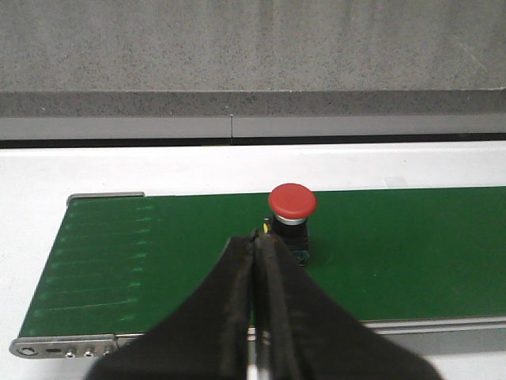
1. Can the hand, opened 1.8 centimetres, get around the red button near (292, 201)?
Nope.
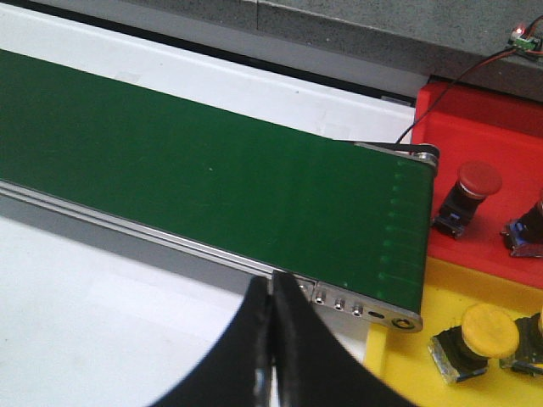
2. Can the hand, opened 8 centimetres, get around the large-looking yellow round button near (489, 330)?
Yep.
